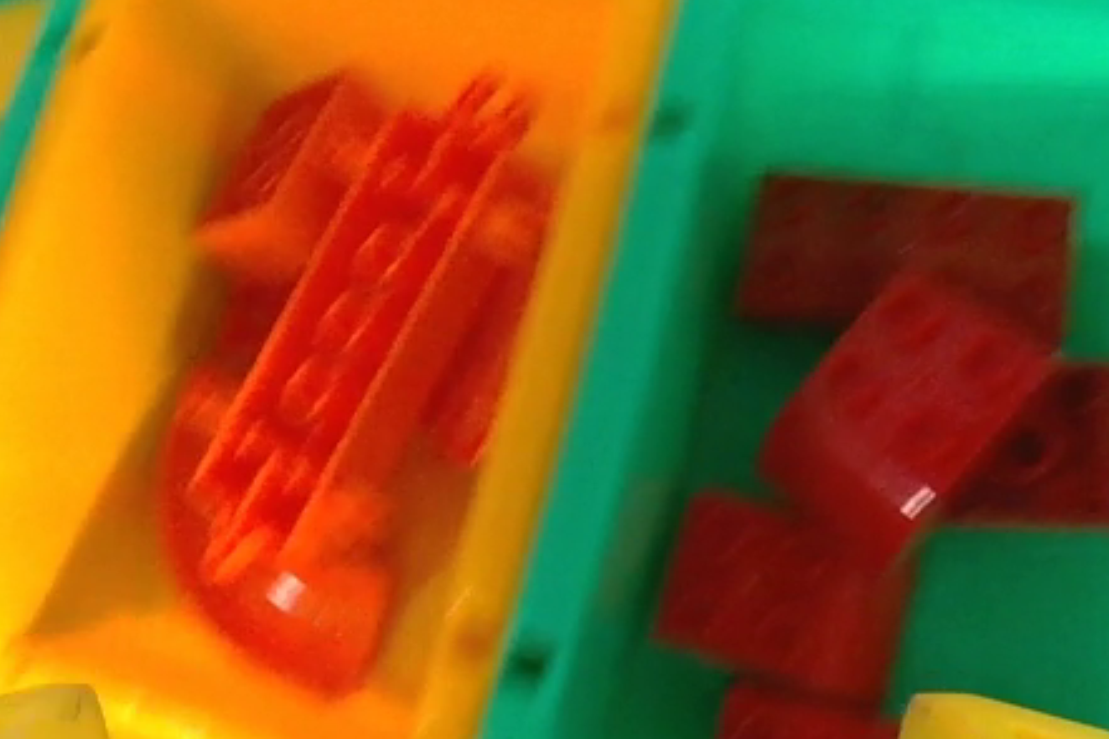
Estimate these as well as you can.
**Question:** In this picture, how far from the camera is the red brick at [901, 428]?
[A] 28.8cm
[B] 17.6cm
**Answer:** B

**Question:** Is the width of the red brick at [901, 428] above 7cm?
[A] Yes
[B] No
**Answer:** B

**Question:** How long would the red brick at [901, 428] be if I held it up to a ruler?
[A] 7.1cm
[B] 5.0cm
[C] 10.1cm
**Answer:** B

